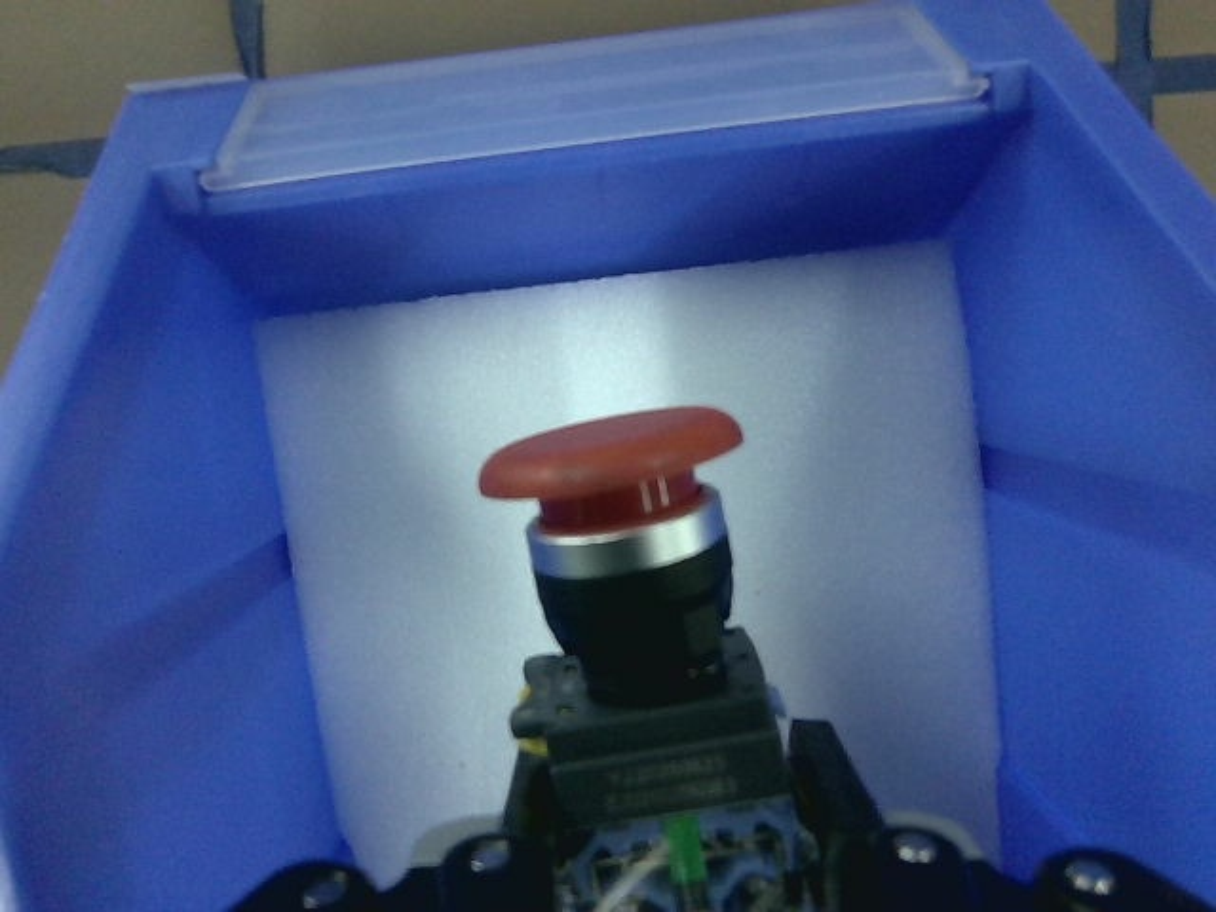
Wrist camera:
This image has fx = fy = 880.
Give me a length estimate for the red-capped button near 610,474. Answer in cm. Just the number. 4
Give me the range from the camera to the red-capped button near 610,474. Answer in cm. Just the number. 13
